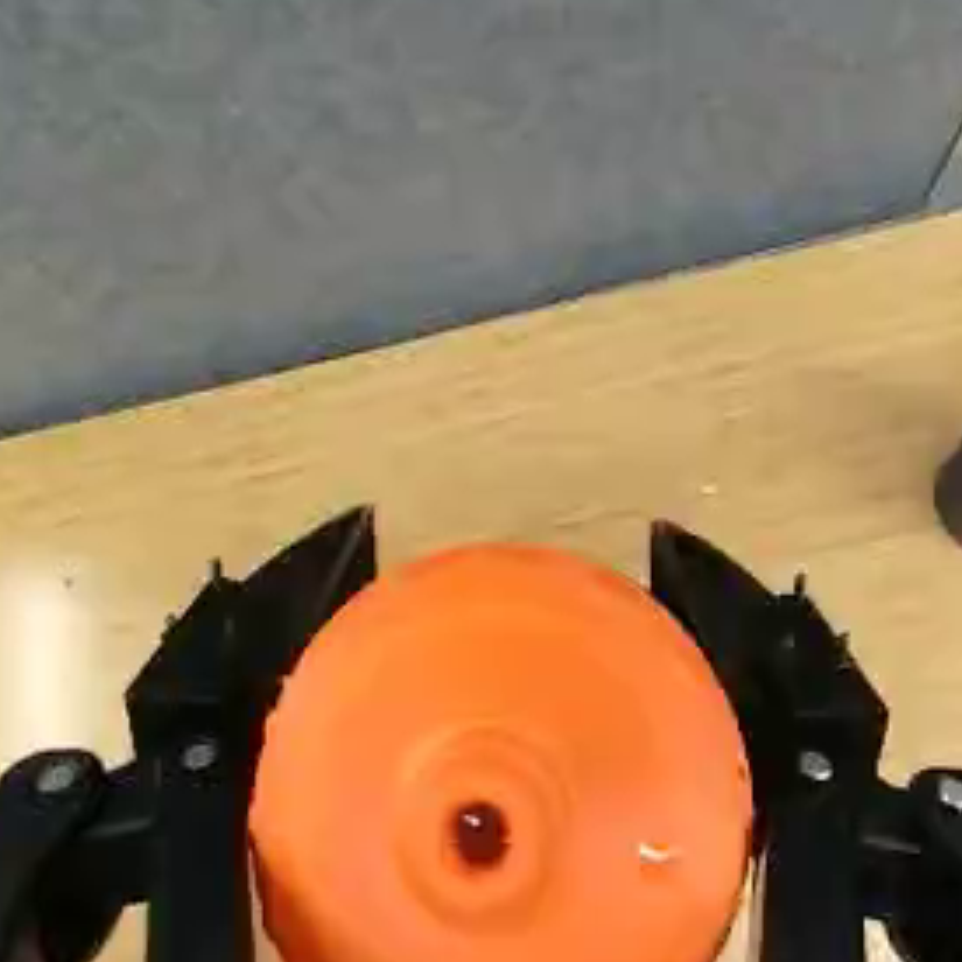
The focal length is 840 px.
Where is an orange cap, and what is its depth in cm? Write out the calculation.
Pixel: (498, 785)
Edges: (262, 770), (744, 873)
Apparent span = √((744 - 262)² + (873 - 770)²) = 493 px
Physical span ≈ 6.9 cm
Depth = focal length × physical span / apparent span = 840 × 6.9 / 493 = 11.8 cm
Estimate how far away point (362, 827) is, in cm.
11.4
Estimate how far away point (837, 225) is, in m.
0.602
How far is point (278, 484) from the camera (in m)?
0.553
